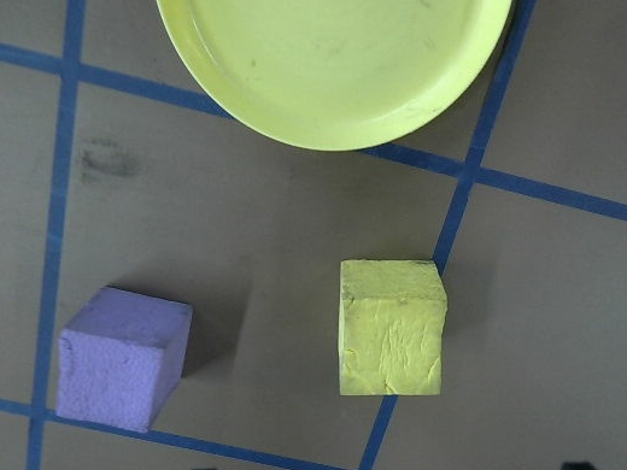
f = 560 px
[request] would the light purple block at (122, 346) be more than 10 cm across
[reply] No.
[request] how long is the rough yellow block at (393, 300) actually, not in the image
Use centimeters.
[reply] 8.1
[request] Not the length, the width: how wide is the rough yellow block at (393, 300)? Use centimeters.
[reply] 5.6
